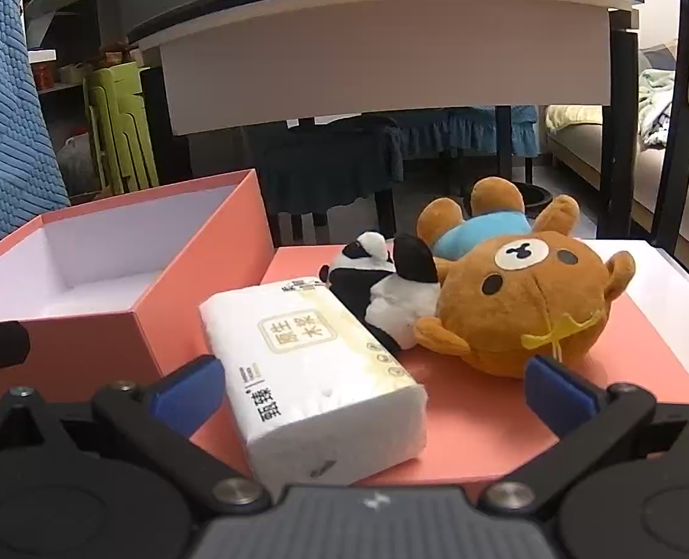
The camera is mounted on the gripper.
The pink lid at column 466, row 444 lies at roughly 24.3 cm from the camera.
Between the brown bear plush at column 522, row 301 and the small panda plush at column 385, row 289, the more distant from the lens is the small panda plush.
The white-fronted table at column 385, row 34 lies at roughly 54.9 cm from the camera.
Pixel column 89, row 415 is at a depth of 8.2 cm.
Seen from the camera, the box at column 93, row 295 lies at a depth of 54.8 cm.
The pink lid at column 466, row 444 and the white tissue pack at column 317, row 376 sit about 9.8 cm from each other.
